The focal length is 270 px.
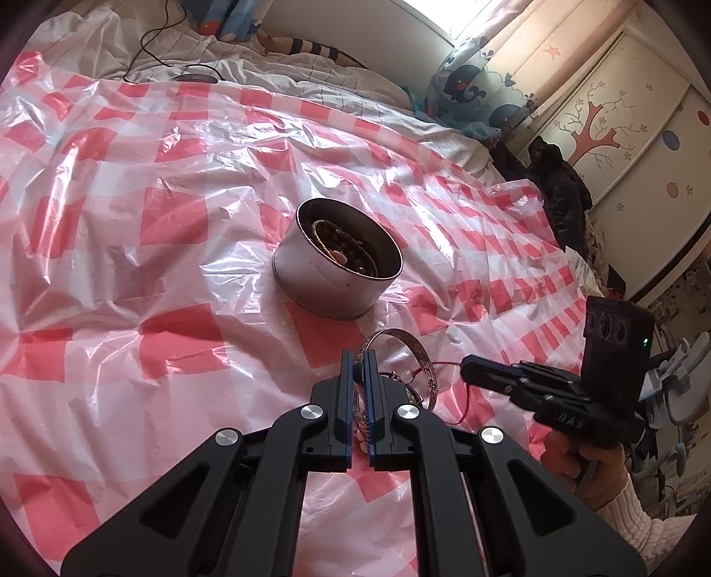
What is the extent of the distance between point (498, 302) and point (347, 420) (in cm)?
39.1

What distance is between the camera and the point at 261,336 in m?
0.17

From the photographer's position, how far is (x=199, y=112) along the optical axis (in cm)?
27.7

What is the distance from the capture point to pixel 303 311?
0.20 metres

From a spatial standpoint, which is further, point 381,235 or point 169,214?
point 381,235

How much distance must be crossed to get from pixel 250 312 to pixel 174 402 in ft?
0.26

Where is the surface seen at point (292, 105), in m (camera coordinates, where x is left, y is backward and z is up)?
(0.109, -0.400, 0.326)

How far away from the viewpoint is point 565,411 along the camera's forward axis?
4.83 inches

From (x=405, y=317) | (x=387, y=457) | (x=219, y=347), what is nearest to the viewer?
(x=387, y=457)

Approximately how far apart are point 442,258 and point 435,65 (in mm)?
1088

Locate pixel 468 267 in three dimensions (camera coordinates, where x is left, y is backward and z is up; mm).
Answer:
(-157, -350, 29)

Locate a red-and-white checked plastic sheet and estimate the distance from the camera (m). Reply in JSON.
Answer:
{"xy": [133, 222], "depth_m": 0.148}

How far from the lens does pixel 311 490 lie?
0.407ft

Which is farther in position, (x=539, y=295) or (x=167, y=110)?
(x=539, y=295)

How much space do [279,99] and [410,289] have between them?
0.40m

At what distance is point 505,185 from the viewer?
2.512 feet

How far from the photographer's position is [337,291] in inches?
7.59

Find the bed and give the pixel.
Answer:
(356, 96)

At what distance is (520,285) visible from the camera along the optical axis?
451mm

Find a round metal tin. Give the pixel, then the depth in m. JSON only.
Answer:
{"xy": [329, 284], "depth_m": 0.189}
